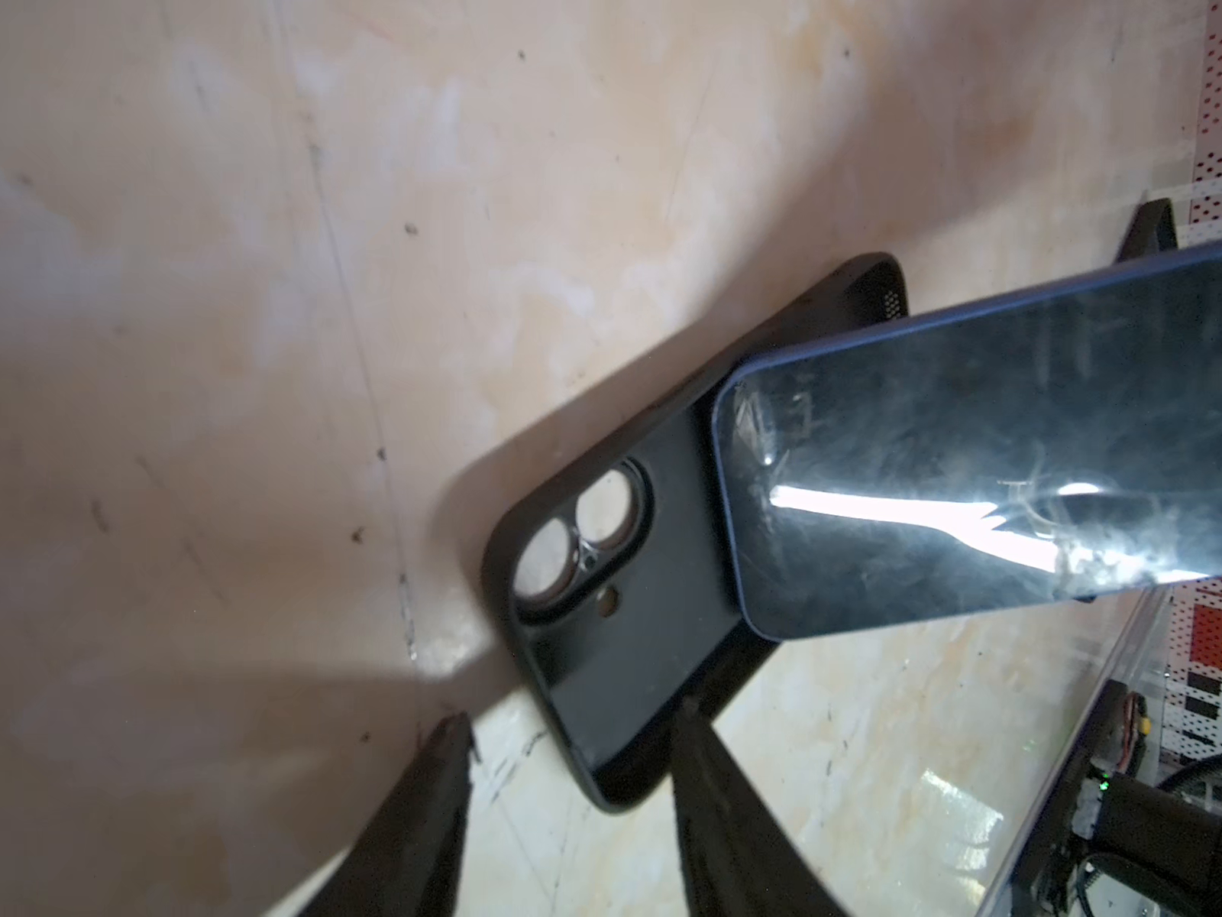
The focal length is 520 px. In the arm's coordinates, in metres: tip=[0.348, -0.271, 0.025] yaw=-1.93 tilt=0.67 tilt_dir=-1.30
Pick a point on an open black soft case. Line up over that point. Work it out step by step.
Open black soft case: pixel (621, 635)
Spot straight below the gripper: (532, 714)
Error right in the picture ~ 0.023 m
Error up in the picture ~ 0.011 m
Picture right, in the arm's axes = (cos(yaw), sin(yaw)) = (cos(-1.93), sin(-1.93)) = (-0.352, -0.936)
Picture up, in the arm's axes = (-sin(yaw), cos(yaw)) = (0.936, -0.352)
Move = error right * picture right + error up * picture up = 0.023 * (-0.352, -0.936) + 0.011 * (0.936, -0.352) = (0.002, -0.025) m
Target = tip + move = (0.348, -0.271) + (0.002, -0.025) = (0.350, -0.296) m
Length of the move = sqrt(0.002**2 + (-0.025)**2) = 0.025 m
Lined up before moving (within 0.02 m)? 0.025 >= 0.02, so no
